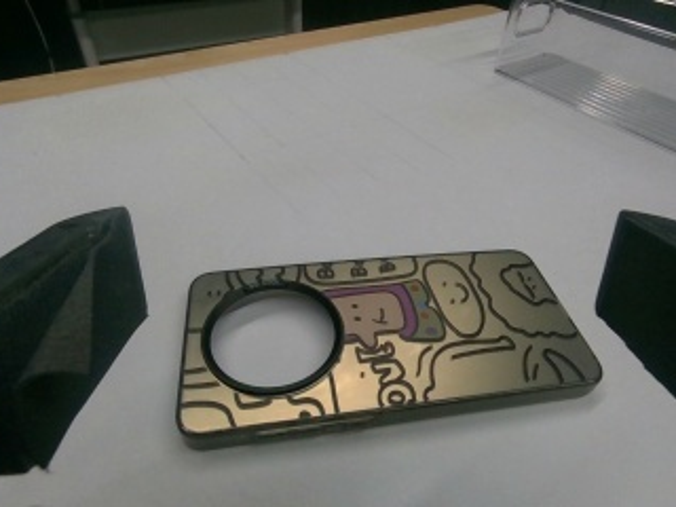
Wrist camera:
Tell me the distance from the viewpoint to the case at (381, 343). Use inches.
7.4
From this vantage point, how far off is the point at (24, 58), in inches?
56.6
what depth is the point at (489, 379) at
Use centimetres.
17.7
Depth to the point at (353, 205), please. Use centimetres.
27.2
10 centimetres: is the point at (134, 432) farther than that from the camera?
Yep
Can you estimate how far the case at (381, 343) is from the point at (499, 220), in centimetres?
12.6
